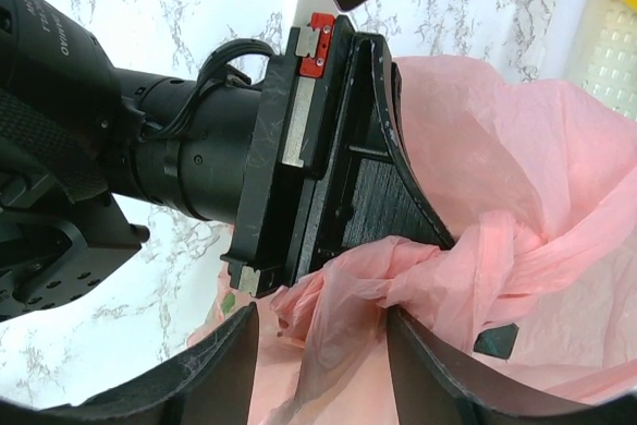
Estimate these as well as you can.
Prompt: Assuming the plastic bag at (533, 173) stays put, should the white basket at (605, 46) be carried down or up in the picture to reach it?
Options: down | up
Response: down

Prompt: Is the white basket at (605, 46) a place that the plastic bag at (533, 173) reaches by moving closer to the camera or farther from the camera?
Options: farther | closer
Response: farther

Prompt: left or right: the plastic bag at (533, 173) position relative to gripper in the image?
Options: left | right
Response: right

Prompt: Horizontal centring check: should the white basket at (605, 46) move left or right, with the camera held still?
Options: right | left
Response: left

